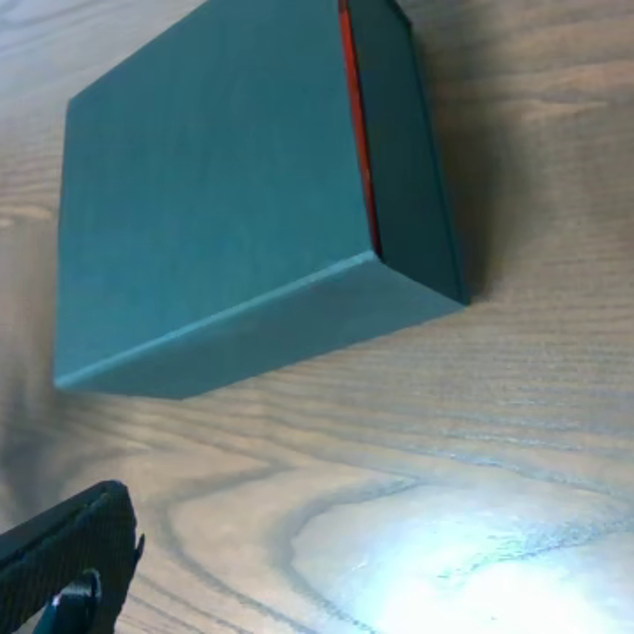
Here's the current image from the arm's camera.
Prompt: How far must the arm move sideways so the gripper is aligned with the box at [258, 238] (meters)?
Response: I'd say 0.060 meters left.

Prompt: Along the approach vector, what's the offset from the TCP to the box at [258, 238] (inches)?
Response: 6.0 inches.

